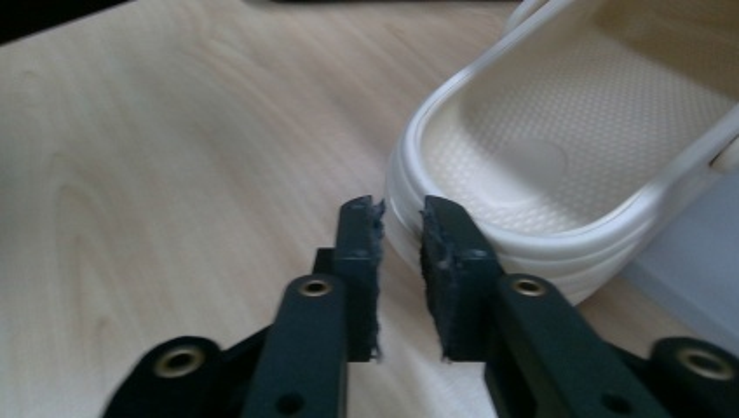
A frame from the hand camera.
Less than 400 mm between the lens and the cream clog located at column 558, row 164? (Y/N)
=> Y
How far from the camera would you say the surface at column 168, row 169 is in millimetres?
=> 203
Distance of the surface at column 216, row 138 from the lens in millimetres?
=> 214
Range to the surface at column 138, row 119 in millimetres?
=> 226
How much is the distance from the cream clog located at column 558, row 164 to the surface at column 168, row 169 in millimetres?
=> 195
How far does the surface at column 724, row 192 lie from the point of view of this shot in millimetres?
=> 167
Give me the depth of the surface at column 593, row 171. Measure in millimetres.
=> 166
